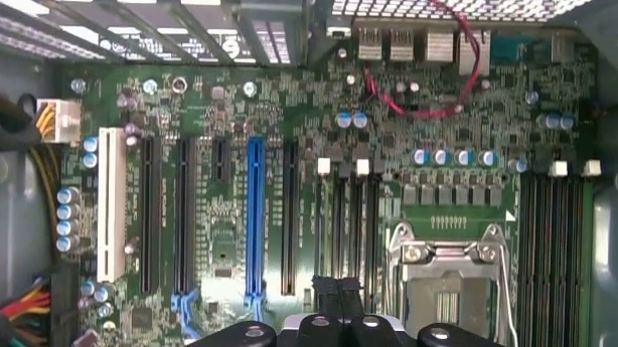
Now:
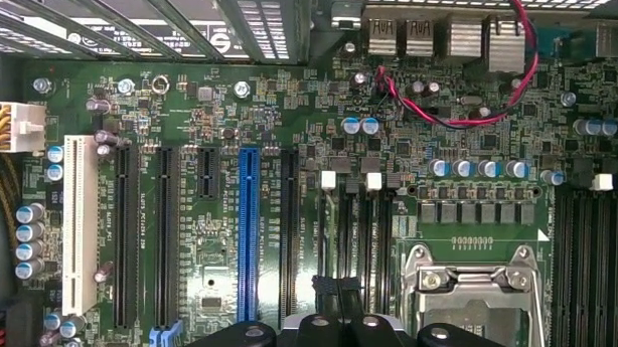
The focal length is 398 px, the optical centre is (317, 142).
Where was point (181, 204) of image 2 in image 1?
[197, 188]
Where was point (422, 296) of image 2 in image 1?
[404, 267]
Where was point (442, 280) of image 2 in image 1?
[422, 253]
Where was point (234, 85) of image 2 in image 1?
[242, 86]
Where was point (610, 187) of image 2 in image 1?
[565, 173]
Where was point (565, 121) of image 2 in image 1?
[529, 116]
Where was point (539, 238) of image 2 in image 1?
[507, 218]
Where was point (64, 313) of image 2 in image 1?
[99, 280]
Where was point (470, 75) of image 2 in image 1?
[447, 77]
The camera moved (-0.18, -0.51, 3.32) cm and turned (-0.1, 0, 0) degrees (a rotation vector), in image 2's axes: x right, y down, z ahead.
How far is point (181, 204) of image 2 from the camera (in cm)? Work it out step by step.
In image 1: (197, 188)
Lens distortion: small
Without the rotation = (197, 188) rotated by (0.1, 0, 0) degrees = (197, 187)
Disparity in y = 187 - 204 = -17 px
Pixels from centre = 187 - 142 = 45 px
Depth = (focal length × move down - pixels from centre × move ahead) / disparity = (398 × (-0.51) - 45 × 3.32) / (-17) = (-202.98 - 149.4) / (-17) = -352.38 / (-17) = 20.7 cm
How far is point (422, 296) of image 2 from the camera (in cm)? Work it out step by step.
In image 1: (404, 267)
Lens distortion: small
Without the rotation = (404, 267) rotated by (0.1, 0, 0) degrees = (404, 266)
Disparity in y = 266 - 296 = -30 px
Pixels from centre = 266 - 142 = 124 px
Depth = (focal length × move down - pixels from centre × move ahead) / disparity = (398 × (-0.51) - 124 × 3.32) / (-30) = (-202.98 - 411.68) / (-30) = -614.66 / (-30) = 20.5 cm
